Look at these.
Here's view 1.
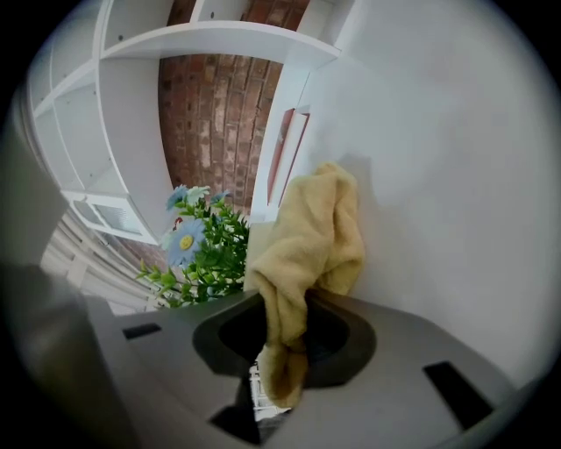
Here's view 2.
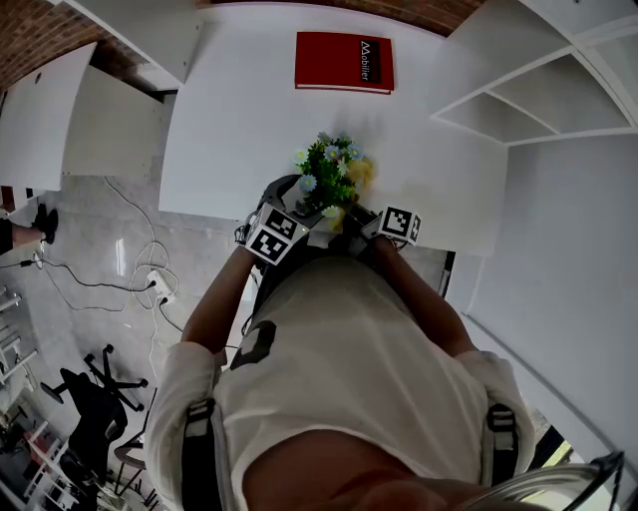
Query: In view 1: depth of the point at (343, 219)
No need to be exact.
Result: 10 cm
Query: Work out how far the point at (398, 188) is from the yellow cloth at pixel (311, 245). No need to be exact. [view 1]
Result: 7 cm
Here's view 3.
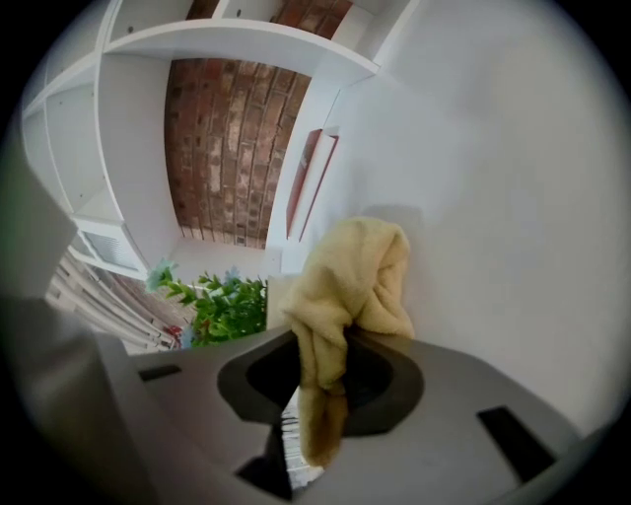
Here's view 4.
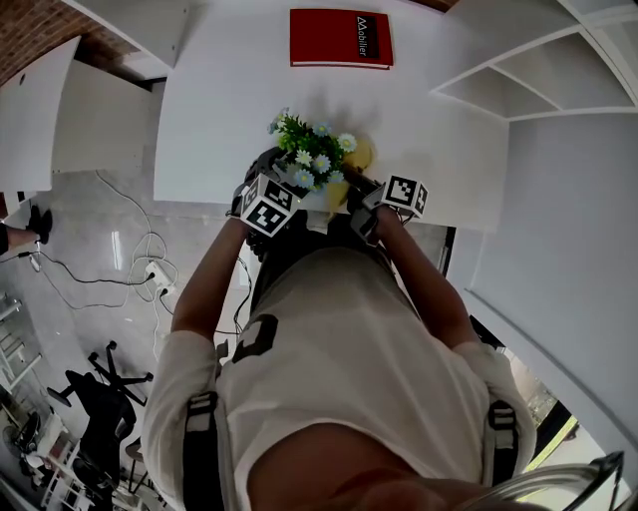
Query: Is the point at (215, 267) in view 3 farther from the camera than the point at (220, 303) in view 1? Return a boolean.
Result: true
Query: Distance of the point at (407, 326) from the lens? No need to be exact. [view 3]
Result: 9 cm
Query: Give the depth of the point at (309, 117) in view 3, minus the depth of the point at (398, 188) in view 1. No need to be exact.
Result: 27 cm
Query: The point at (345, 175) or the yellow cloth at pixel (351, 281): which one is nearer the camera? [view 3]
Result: the yellow cloth at pixel (351, 281)
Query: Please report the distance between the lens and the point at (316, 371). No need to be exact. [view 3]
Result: 8 cm
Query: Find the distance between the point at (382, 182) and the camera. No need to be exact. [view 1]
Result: 8 cm
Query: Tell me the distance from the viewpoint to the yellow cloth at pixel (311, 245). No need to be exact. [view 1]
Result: 9 cm
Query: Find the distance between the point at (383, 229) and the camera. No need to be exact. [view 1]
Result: 7 cm
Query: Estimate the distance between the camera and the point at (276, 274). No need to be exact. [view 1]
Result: 8 cm
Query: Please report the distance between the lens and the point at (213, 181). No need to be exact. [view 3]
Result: 49 cm
